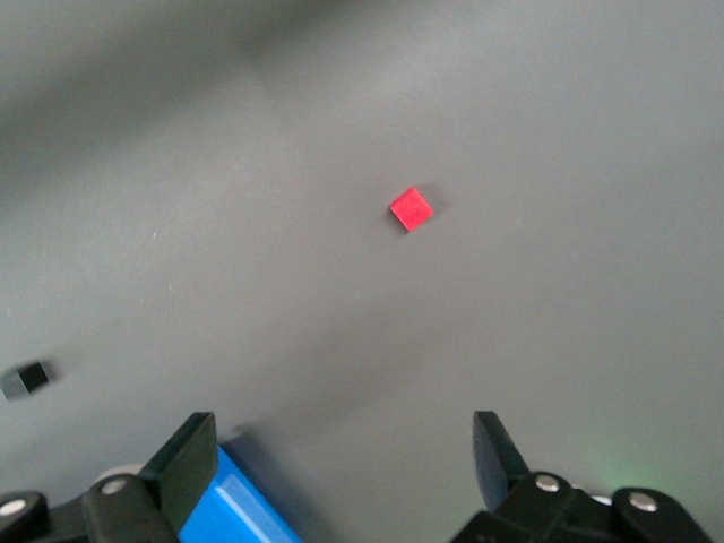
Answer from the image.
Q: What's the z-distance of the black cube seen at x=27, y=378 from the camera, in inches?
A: 23.6 inches or so.
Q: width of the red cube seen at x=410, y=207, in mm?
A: Around 40 millimetres, I'd say.
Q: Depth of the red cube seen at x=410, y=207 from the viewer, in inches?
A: 20.5 inches from the camera.
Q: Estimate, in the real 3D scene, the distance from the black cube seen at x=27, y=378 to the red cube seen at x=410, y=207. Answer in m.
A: My estimate is 0.570 metres.
